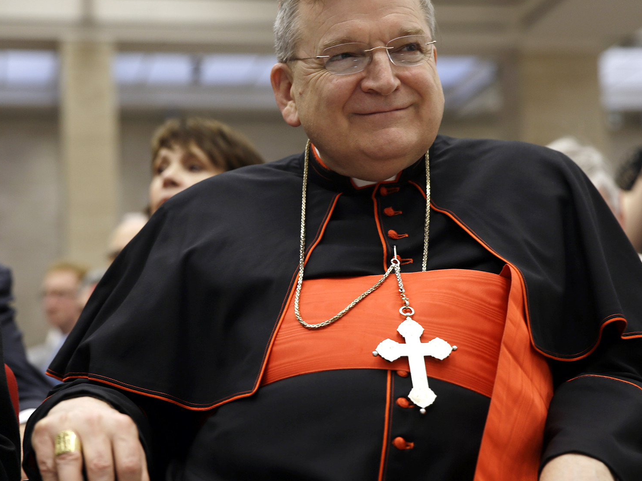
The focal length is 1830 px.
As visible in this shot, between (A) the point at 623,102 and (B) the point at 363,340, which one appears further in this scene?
(A) the point at 623,102

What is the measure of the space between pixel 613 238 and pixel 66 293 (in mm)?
10034

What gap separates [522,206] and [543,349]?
505mm

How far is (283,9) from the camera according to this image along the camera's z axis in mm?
3999

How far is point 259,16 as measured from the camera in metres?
23.0

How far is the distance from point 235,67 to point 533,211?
25547 millimetres

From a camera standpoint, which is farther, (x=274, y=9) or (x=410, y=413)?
(x=274, y=9)

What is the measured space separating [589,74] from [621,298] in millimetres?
21009

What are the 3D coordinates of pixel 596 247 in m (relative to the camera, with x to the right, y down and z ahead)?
(0.54, 0.01, 3.57)

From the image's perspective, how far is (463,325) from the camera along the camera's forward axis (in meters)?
3.44

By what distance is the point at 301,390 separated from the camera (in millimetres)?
3395

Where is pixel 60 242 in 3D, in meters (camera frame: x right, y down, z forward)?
(-3.78, 0.02, 26.65)

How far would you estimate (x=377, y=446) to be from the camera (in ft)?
10.7

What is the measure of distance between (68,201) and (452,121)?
45.1 ft

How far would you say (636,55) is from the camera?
29.2m

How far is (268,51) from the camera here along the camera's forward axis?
76.4 feet

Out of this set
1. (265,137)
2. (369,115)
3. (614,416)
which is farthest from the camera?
(265,137)

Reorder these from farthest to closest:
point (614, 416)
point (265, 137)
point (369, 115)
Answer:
point (265, 137), point (369, 115), point (614, 416)

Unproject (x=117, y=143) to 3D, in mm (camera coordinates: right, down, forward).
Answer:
(-3488, -1674, 31491)

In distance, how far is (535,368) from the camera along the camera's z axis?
11.0 feet

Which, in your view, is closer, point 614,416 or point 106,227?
point 614,416

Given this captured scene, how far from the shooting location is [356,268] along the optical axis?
3709 millimetres

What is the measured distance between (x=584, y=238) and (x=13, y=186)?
1153 inches
